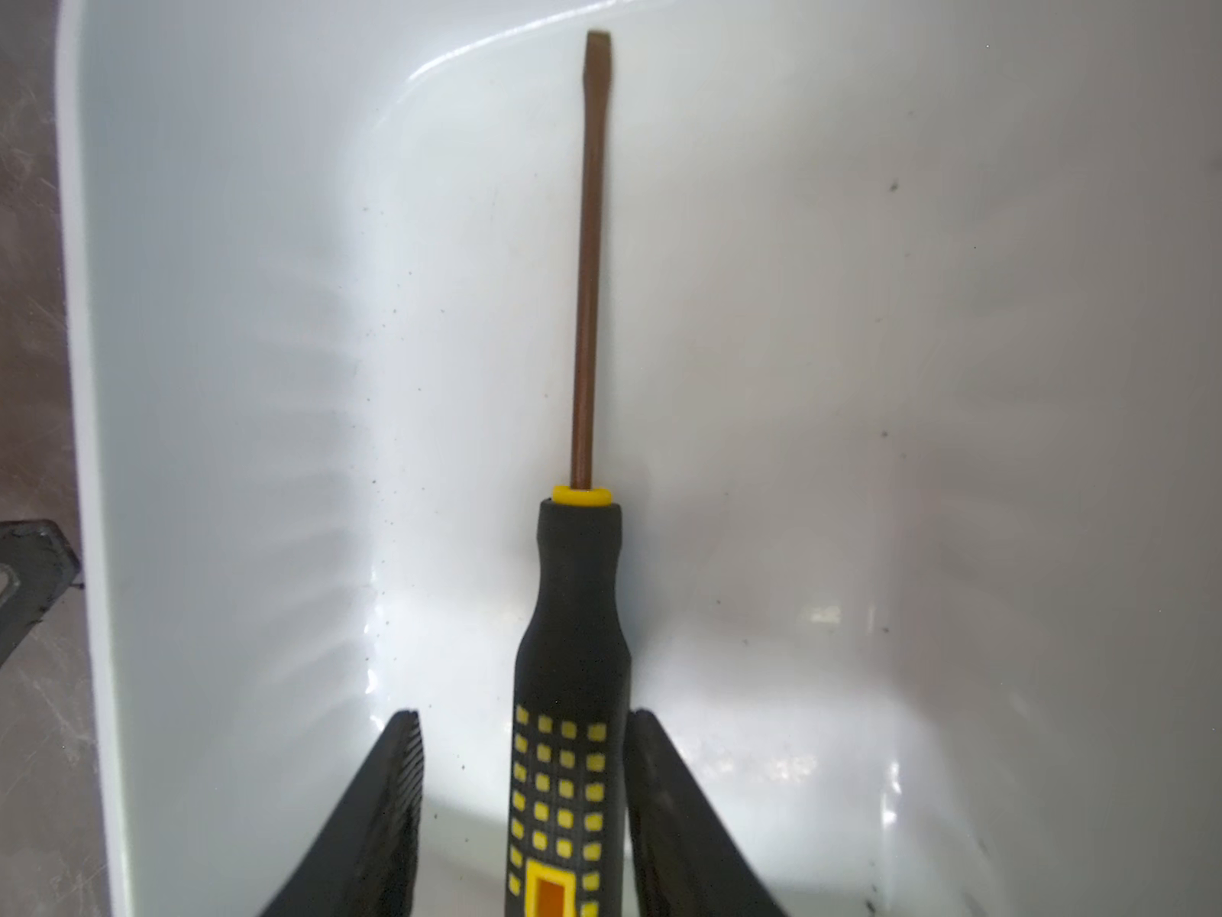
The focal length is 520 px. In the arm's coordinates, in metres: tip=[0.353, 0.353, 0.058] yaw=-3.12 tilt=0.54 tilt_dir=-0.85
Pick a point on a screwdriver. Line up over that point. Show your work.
Screwdriver: pixel (573, 663)
Spot straight below the gripper: (554, 698)
Gap right in the image ≈ 0.003 m
Gap up in the image ≈ 0.006 m
Image right, in the arm's axes = (cos(yaw), sin(yaw)) = (cos(-3.12), sin(-3.12)) = (-1.000, -0.022)
Image up, in the arm's axes = (-sin(yaw), cos(yaw)) = (0.022, -1.000)
Move = gap right · image right + gap up · image up = 0.003 · (-1.000, -0.022) + 0.006 · (0.022, -1.000) = (-0.003, -0.006) m
Goal = tip + move = (0.353, 0.353) + (-0.003, -0.006) = (0.350, 0.347) m
Distance to move = √((-0.003)² + (-0.006)²) = 0.007 m
Already lined up (within 0.02 m)? 0.007 < 0.02, so yes
